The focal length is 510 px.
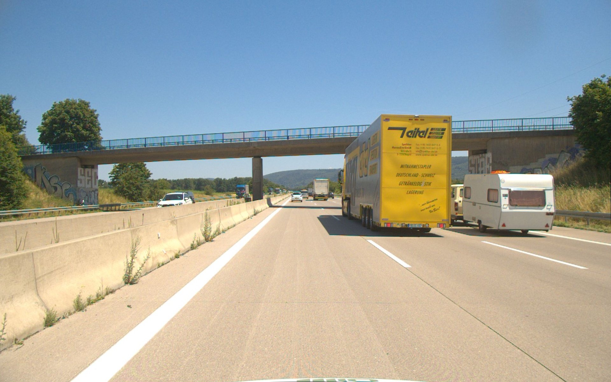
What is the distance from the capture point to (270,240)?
15906mm

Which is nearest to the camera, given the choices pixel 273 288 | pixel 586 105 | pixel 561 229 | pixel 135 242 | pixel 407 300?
pixel 407 300

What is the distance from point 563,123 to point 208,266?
1812 inches

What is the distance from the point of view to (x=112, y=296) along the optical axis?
7.36 meters

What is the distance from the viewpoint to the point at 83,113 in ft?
231

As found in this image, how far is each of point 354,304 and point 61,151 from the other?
6064cm

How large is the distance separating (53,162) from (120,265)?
5853cm

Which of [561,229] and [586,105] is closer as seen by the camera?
[561,229]

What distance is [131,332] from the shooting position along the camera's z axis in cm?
546

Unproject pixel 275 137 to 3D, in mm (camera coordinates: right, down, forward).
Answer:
(-3926, -5325, 57417)

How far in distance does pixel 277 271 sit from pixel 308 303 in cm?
300

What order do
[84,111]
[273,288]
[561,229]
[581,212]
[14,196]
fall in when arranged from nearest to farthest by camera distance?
[273,288], [561,229], [581,212], [14,196], [84,111]

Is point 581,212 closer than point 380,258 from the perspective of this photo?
No

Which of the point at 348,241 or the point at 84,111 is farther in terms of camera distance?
the point at 84,111

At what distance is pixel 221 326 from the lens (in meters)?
5.79

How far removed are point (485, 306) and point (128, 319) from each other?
4.63m

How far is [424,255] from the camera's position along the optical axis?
12565 mm

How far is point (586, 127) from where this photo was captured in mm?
36025

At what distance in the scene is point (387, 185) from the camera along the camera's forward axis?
1701 cm

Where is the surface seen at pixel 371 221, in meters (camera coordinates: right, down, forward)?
(2.49, 1.33, 21.11)

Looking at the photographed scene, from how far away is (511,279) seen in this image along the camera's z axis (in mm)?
9108

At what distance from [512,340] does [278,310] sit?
2795 mm

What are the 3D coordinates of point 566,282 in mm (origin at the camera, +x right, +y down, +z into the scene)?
(4409, 1546, 8849)
